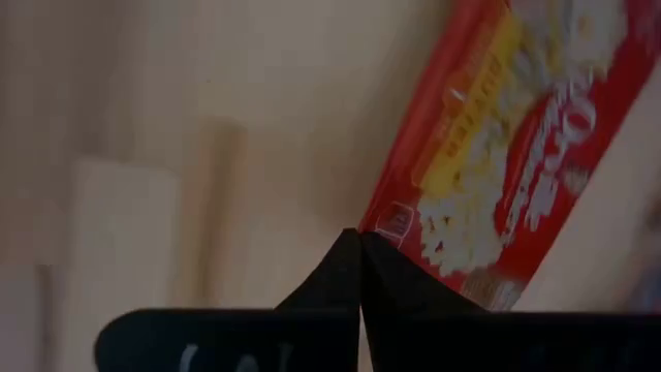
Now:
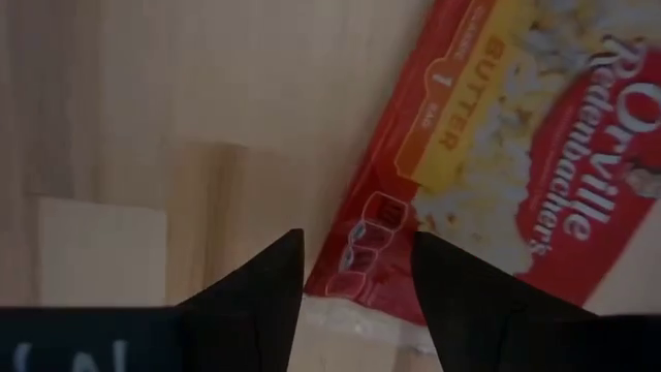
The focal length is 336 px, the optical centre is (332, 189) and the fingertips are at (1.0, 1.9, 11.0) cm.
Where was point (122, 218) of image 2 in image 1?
[142, 183]
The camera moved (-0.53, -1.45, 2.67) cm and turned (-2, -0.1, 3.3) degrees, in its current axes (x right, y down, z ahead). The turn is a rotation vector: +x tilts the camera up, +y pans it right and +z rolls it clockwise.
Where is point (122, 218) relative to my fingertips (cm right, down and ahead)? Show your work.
Same point in image 1: (142, 183)
Lens distortion: small
Corrected for the turn = (142, 183) rotated by (2, 0.1, -3.3) degrees = (142, 182)
Disparity in y = 182 - 218 = -36 px
Pixels from centre = 182 - 189 = -7 px
Depth = (focal length * move down - pixels from centre * move ahead) / disparity = (336 * (-1.45) - (-7) * 2.67) / (-36) = (-487.2 - (-18.69)) / (-36) = -468.51 / (-36) = 13.0 cm
Right of the camera = (x - centre x) * depth / focal length = (122 - 332) * 13.0 / 336 = -8.1 cm
Down from the camera = (y - centre y) * depth / focal length = (218 - 189) * 13.0 / 336 = 1.1 cm
From the fingertips = (right, down, depth) - fingertips = (-8.1, 1.1, 13.0) - (1.0, 1.9, 11.0) = (-9.1, -0.8, 2.0) cm
Would the fingertips close on that exact spot? no
